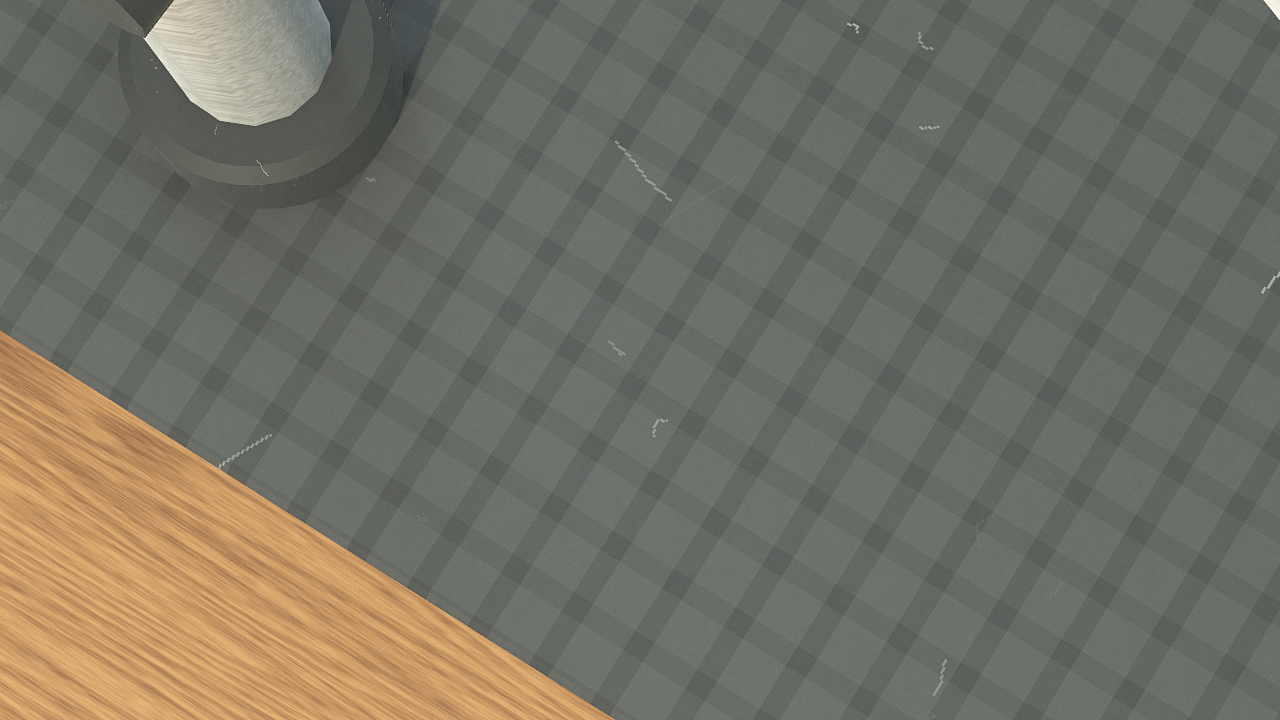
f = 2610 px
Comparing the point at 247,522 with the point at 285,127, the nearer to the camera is the point at 285,127.
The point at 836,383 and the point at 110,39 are two hundred thirteen millimetres apart.
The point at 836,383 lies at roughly six hundred seventy-seven millimetres from the camera.
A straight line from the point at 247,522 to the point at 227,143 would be six hundred sixty-one millimetres long.
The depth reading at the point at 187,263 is six hundred eighty-six millimetres.
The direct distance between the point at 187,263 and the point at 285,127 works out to fifty-four millimetres.
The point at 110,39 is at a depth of six hundred ninety-six millimetres.
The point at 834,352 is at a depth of six hundred seventy-eight millimetres.
